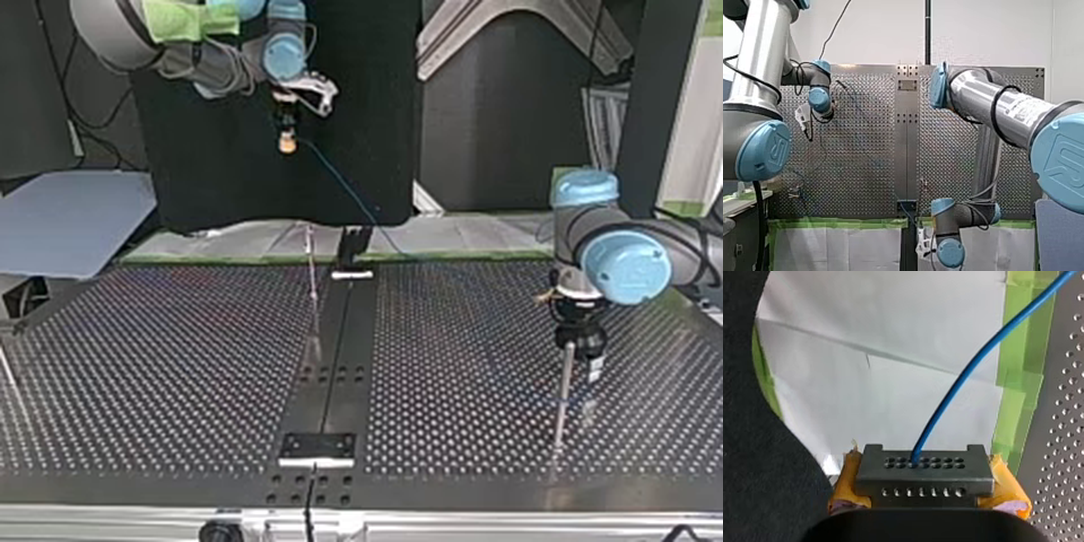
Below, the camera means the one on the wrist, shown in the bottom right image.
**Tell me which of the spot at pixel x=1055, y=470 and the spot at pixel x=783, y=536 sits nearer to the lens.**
The spot at pixel x=1055, y=470.

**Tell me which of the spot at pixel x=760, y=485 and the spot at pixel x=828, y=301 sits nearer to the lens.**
The spot at pixel x=828, y=301.

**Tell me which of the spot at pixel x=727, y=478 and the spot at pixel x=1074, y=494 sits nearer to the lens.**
The spot at pixel x=1074, y=494.

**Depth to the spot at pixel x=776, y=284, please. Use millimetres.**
538 mm.

